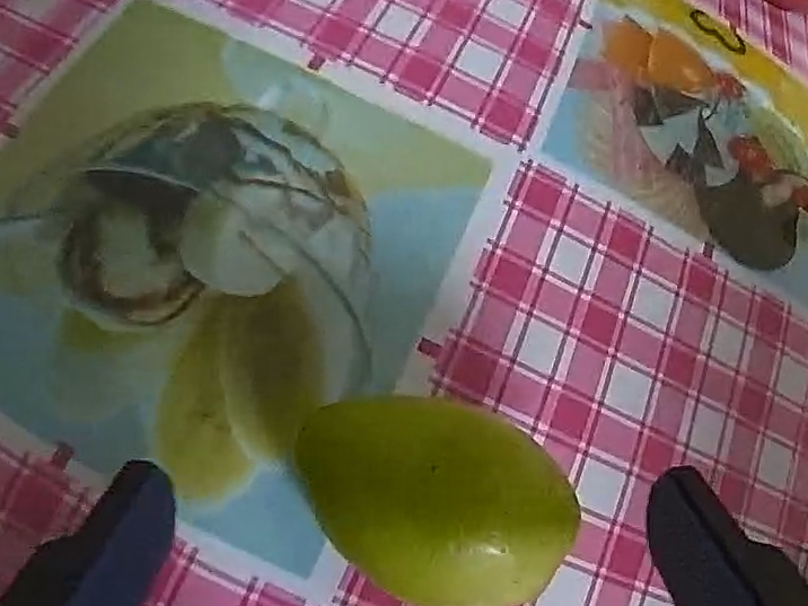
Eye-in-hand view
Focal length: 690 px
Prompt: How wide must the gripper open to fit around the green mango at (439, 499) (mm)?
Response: The estimated width of the green mango at (439, 499) is 35 mm.

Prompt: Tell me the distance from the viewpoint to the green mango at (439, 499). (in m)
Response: In this image, the depth of the green mango at (439, 499) is roughly 0.107 m.

